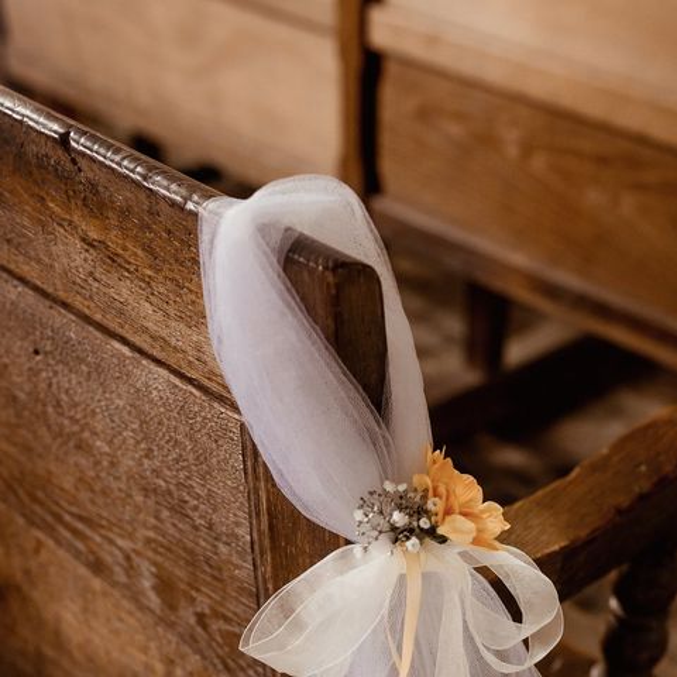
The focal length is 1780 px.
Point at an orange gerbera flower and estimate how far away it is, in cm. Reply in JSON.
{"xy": [460, 504], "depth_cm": 130.7}
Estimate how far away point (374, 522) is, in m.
1.293
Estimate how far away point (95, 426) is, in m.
1.490
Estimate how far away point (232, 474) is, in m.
1.371
